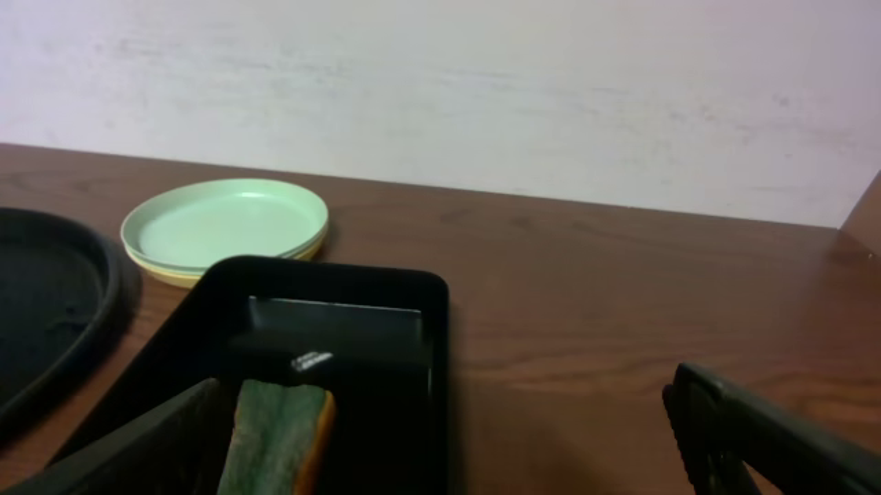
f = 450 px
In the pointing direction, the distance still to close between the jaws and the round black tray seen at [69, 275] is 25.3 cm.
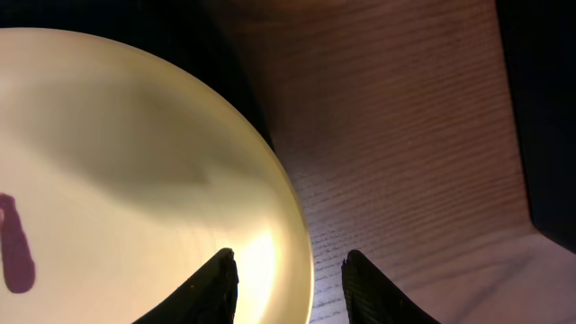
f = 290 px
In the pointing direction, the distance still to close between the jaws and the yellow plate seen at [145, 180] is 3.5 cm.
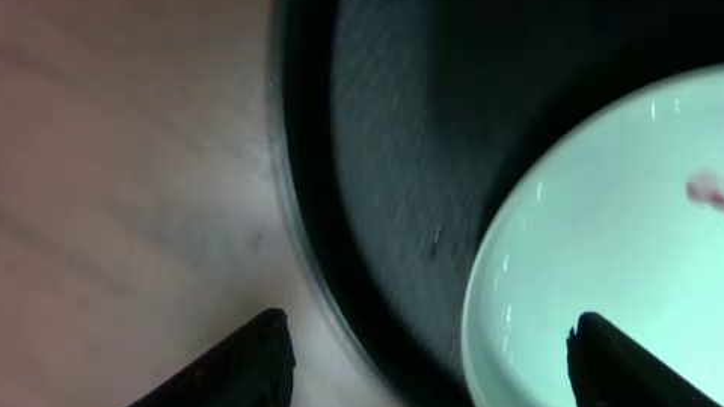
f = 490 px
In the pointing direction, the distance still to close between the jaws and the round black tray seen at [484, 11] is 9.4 cm.
